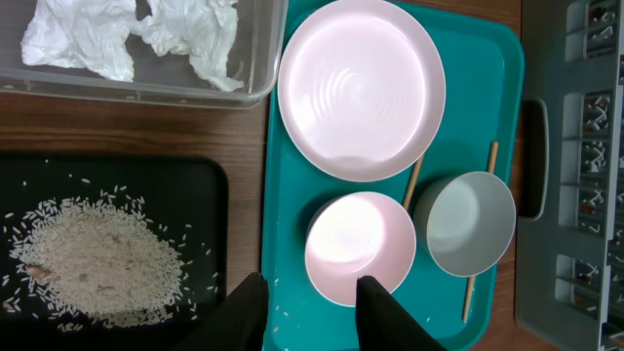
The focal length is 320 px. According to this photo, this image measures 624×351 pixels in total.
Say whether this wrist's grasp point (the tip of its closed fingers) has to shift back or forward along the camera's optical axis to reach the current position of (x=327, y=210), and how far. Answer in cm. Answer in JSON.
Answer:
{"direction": "forward", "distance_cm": 22.1}

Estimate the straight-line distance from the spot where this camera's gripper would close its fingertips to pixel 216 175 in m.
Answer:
0.245

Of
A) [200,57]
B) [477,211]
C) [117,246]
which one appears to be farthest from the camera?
[477,211]

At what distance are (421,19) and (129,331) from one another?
449 millimetres

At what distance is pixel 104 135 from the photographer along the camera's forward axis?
29.0cm

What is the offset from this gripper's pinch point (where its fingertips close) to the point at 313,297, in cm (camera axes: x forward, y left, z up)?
(26.8, -0.1, -10.5)

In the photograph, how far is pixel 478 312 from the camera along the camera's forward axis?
0.420m

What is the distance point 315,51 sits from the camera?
0.321m

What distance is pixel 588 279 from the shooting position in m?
0.352

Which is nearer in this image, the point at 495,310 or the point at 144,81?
the point at 144,81

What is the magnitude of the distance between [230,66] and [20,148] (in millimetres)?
196

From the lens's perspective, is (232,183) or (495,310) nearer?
(232,183)

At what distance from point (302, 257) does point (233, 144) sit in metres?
0.144

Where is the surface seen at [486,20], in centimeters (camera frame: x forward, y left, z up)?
(36.3, -20.0, 18.0)

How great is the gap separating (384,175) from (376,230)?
0.218ft

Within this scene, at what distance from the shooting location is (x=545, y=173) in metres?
0.387

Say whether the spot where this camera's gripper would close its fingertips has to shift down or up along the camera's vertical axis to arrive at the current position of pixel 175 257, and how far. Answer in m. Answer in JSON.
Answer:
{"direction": "down", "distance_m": 0.048}

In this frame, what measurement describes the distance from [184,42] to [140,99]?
72 mm

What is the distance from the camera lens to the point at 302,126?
327mm

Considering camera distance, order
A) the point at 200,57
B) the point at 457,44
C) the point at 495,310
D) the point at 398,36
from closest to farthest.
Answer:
1. the point at 200,57
2. the point at 398,36
3. the point at 457,44
4. the point at 495,310

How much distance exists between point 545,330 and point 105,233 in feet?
1.735

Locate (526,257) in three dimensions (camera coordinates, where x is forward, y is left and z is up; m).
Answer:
(0.421, -0.286, -0.109)

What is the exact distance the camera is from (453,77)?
0.374m

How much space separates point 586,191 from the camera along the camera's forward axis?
13.68 inches

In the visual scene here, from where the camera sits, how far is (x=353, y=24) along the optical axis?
32.7cm

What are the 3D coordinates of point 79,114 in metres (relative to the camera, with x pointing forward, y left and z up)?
(0.283, 0.211, 0.056)

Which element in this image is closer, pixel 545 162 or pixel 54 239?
pixel 54 239
